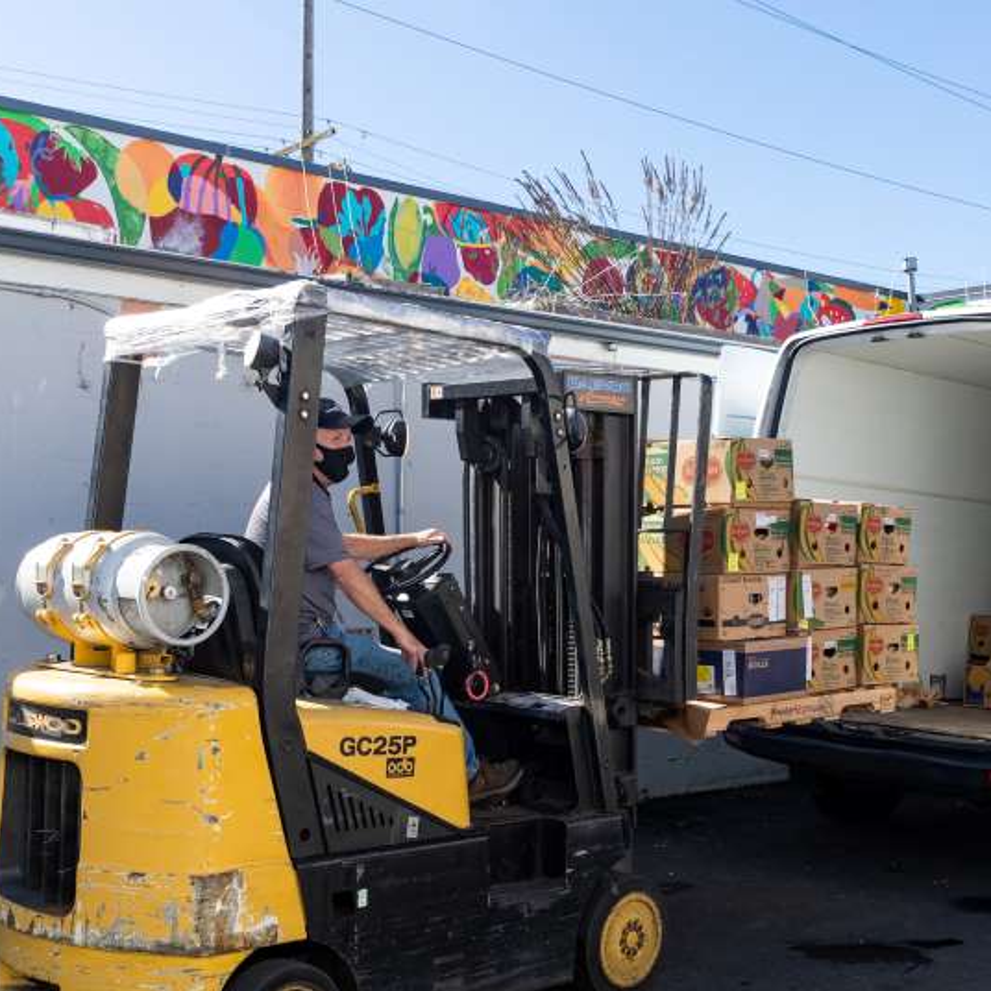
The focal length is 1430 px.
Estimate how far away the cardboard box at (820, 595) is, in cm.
612.5
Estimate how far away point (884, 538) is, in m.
6.531
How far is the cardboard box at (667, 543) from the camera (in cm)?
579.7
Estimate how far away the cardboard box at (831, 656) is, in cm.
613.7
